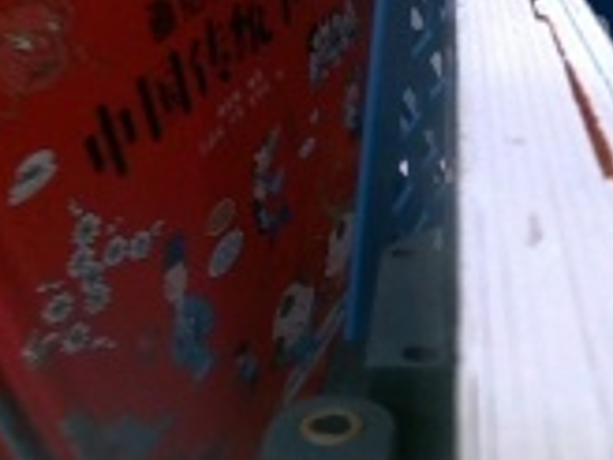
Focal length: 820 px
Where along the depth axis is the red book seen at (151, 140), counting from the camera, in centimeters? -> 19.7 cm
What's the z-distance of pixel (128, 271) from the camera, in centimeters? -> 19.9 cm
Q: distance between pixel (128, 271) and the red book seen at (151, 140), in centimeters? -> 3.1 cm
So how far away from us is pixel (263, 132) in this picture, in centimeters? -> 24.1 cm
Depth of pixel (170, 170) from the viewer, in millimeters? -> 206 mm
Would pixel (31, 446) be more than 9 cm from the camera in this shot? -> yes
